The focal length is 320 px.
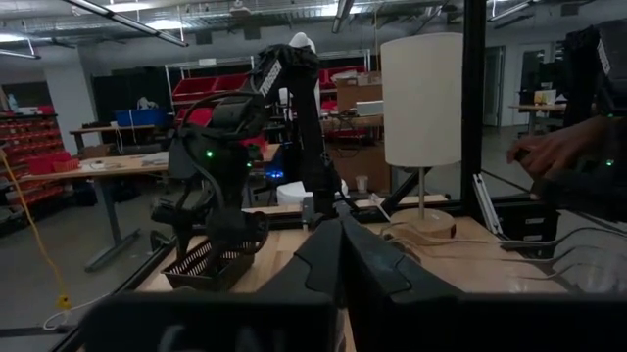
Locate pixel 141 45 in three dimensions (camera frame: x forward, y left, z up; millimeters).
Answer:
(4935, 2737, 2106)

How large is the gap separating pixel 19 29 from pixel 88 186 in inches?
107.96

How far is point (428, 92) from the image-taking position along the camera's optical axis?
0.593 m

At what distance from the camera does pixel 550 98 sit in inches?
181.43

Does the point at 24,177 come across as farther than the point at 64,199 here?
No

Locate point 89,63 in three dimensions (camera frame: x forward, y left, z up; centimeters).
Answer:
(492.7, 355.3, 182.9)

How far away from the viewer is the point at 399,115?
0.628m

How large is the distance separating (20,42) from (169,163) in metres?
6.374

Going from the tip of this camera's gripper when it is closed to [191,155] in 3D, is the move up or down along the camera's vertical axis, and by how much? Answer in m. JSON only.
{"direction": "up", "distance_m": 0.051}

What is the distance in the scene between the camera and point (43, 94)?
4.876 metres

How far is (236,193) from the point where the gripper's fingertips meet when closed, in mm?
400

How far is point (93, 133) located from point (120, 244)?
184.3 cm

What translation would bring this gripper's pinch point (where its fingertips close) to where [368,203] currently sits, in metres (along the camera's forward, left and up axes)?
(0.796, -0.141, -0.051)

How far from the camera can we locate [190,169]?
0.434 m

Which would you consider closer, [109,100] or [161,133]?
[161,133]

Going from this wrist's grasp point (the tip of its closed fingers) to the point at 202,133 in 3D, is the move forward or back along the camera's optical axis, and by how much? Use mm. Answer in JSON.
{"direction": "forward", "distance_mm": 322}

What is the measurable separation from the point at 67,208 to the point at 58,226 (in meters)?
0.679

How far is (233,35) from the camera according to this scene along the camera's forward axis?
496.2 cm

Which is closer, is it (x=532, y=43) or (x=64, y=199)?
(x=64, y=199)

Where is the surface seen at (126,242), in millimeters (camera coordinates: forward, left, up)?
(2878, 1728, -574)

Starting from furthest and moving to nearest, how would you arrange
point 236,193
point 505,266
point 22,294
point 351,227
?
point 22,294
point 505,266
point 236,193
point 351,227

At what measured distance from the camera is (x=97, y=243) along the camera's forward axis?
293.4 cm

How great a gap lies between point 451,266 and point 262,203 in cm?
283.7

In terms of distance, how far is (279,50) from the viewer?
59.8 centimetres

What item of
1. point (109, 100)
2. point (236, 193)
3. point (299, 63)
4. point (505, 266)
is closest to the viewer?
point (236, 193)

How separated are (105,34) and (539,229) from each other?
6011 mm

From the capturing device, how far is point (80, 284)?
7.440 ft
